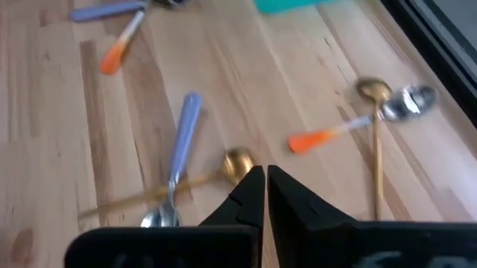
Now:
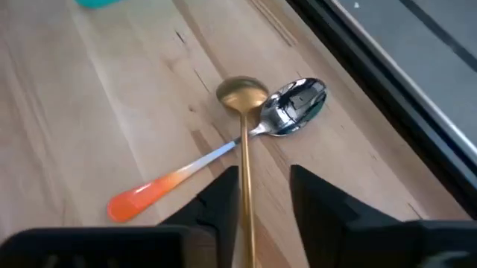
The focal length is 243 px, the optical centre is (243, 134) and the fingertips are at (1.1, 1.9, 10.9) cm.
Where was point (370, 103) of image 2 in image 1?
[460, 109]
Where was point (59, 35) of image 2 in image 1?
[244, 28]
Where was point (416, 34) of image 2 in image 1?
out of view
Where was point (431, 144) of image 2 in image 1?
out of view
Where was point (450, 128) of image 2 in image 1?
out of view
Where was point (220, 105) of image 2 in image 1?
[357, 93]
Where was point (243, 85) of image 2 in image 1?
[375, 82]
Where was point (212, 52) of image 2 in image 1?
[350, 57]
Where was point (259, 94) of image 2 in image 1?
[385, 90]
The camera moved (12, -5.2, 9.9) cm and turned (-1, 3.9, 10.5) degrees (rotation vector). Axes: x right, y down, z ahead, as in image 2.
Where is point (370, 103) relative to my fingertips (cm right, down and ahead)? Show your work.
In image 1: (460, 109)
Lens distortion: small
Corrected for the turn = (460, 109) rotated by (1, -3.9, -10.5) degrees = (425, 71)
Disparity in x = 425 − 370 = 55 px
Pixels from centre = 425 − 243 = 182 px
Depth = (focal length × move right − pixels from centre × move ahead) ÷ disparity = (243 × 12 − 182 × 9.9) ÷ 55 = (2916 − 1801.8) ÷ 55 = 1114.2 ÷ 55 = 20.3 cm
Right of the camera = (x − centre x) × depth ÷ focal length = (370 − 243) × 20.3 ÷ 243 = 10.6 cm
Down from the camera = (y − centre y) × depth ÷ focal length = (103 − 134) × 20.3 ÷ 243 = -2.6 cm
From the fingertips = (right, down, depth) − fingertips = (10.6, -2.6, 20.3) − (1.1, 1.9, 10.9) = (9.5, -4.5, 9.4) cm
Would closing now pinch that exact spot? no
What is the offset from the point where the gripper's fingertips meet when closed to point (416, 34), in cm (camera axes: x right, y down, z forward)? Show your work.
In image 1: out of view, so can't triangulate
Estimated depth ≈ 22.4 cm
Right of the camera ≈ 16.2 cm
Down from the camera ≈ -9.3 cm
From the fingertips = (right, down, depth) − fingertips = (16.2, -9.3, 22.4) − (1.1, 1.9, 10.9) = (15.1, -11.2, 11.5) cm
Would closing now pinch that exact spot? no
